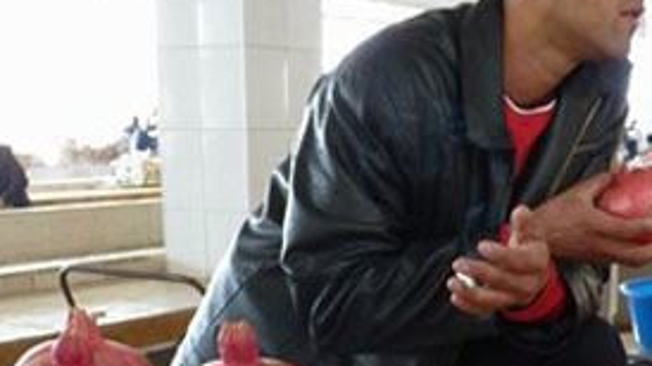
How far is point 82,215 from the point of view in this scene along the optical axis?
6.63 m

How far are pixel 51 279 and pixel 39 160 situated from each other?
13130 millimetres

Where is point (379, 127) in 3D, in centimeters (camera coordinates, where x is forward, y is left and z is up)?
(180, -10, 10)

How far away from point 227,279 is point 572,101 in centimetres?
77

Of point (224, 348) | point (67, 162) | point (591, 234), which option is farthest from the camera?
point (67, 162)

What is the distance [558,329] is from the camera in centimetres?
180

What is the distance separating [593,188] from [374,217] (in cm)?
40

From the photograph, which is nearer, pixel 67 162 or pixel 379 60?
pixel 379 60

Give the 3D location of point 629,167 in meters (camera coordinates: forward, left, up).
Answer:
(1.73, -0.54, 0.03)

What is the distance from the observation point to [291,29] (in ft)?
13.2

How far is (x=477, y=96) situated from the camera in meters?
1.83

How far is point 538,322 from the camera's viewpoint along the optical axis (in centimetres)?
179

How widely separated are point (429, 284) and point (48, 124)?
16.9 m

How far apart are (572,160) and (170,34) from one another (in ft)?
8.02

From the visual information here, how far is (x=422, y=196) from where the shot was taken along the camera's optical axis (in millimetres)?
1888

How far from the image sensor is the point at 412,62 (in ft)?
6.01

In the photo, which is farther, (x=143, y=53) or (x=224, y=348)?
(x=143, y=53)

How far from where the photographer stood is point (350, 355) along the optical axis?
188 cm

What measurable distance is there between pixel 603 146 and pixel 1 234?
4923mm

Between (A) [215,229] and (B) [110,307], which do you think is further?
(A) [215,229]

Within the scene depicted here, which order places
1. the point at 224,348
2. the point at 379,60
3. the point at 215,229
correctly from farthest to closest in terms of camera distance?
1. the point at 215,229
2. the point at 379,60
3. the point at 224,348

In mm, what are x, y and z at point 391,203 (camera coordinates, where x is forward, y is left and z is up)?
(1826, -121, -37)

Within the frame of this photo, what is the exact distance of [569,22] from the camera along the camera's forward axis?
6.02 feet
